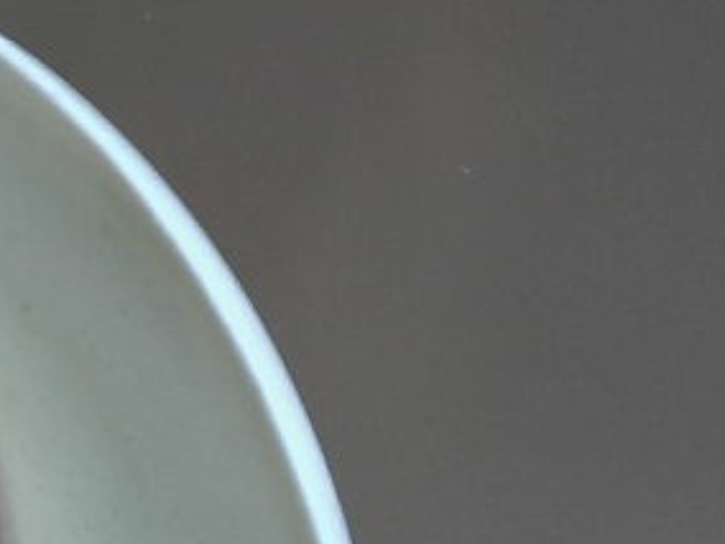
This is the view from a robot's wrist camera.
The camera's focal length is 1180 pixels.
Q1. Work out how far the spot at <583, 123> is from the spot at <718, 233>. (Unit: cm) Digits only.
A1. 4

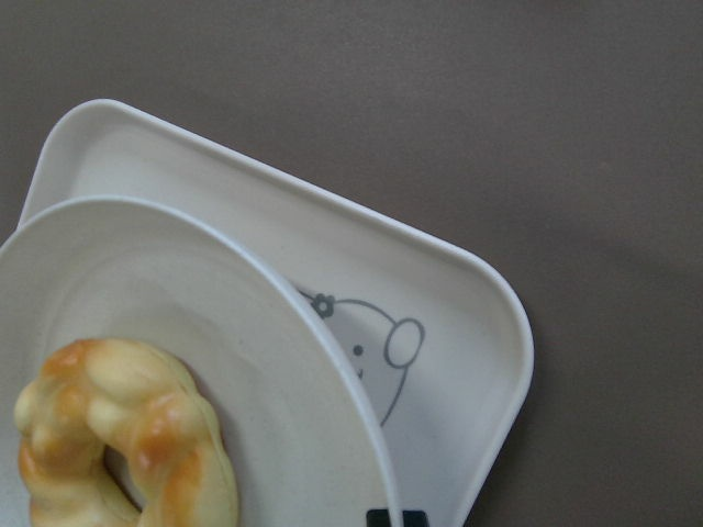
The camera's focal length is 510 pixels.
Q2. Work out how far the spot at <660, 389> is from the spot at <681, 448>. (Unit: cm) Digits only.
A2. 2

